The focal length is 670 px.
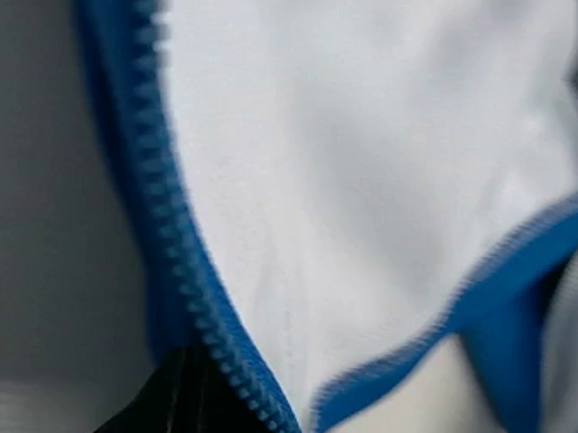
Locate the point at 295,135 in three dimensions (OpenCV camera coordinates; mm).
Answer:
(1, -21, 182)

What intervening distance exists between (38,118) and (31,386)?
6.0cm

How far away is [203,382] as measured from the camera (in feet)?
0.379

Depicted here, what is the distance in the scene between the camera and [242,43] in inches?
6.50

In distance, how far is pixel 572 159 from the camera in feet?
0.955

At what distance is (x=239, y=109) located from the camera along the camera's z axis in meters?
0.167

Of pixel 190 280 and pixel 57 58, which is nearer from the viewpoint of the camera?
pixel 190 280

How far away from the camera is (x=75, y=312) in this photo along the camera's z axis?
0.152m

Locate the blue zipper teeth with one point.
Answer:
(176, 217)

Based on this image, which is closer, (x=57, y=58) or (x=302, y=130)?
(x=57, y=58)

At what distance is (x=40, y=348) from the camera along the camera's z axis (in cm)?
14.6

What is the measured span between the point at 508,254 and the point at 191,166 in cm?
15.5

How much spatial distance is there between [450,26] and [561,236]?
0.118 metres

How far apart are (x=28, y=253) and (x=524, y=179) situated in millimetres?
195

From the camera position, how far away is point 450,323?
0.804 feet

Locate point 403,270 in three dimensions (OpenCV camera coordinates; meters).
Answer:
(0.036, 0.018, 0.218)

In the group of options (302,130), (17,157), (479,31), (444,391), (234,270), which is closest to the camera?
(17,157)

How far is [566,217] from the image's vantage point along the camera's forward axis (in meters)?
0.289
